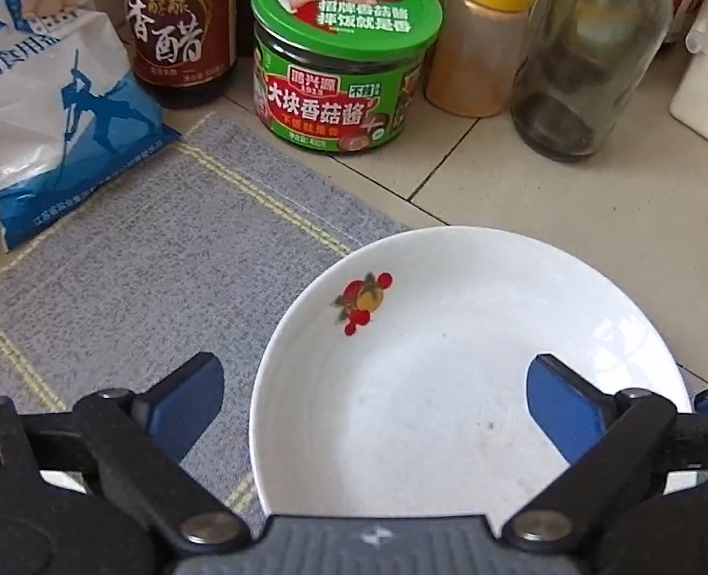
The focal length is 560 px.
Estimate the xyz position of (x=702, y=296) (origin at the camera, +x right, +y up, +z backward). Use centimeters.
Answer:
(20.3, -1.0, -28.7)

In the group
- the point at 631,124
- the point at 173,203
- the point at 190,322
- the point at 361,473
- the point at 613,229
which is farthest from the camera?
the point at 631,124

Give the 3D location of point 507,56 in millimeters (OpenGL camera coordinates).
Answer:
(92, 137, -309)

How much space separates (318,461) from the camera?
209mm

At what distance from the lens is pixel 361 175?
30.4 centimetres

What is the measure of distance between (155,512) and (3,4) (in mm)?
264

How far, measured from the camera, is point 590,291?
0.763 feet

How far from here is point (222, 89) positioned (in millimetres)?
321

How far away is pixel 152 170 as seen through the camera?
282mm

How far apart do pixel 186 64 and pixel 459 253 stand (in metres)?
0.183

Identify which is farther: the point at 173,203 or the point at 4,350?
the point at 173,203

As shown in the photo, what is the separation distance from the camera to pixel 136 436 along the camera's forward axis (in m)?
0.082

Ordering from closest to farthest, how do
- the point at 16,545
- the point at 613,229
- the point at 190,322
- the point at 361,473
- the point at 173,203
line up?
1. the point at 16,545
2. the point at 361,473
3. the point at 190,322
4. the point at 173,203
5. the point at 613,229

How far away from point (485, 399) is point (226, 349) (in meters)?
0.111

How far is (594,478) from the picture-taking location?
0.227ft

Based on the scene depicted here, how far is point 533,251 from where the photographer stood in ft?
0.779

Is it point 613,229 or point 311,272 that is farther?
point 613,229

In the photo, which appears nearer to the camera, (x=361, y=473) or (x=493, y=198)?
(x=361, y=473)

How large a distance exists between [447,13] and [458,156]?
0.087 meters

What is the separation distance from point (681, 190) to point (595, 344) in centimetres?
17.8

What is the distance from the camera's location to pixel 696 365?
26.1 cm

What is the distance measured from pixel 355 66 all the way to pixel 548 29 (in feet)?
0.386

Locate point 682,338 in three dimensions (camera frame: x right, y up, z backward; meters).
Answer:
(0.178, -0.032, -0.270)
